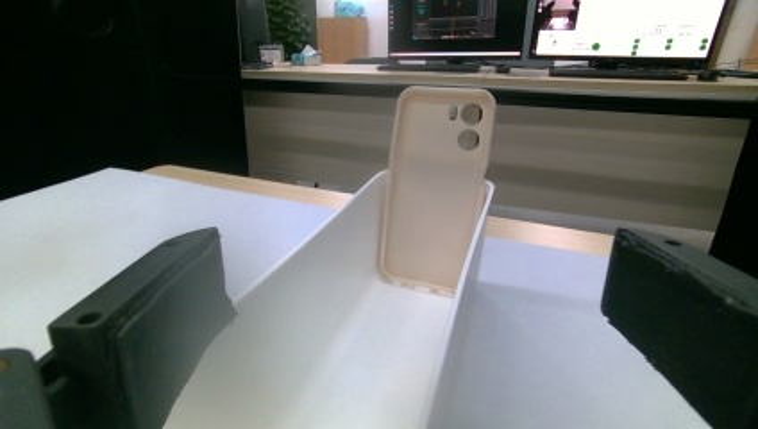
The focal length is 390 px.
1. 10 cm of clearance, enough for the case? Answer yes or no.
Yes
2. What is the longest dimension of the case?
17.1 cm
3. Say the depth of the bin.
27.0 cm
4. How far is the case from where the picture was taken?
33.3 cm
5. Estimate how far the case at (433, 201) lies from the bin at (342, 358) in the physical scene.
14.7 cm
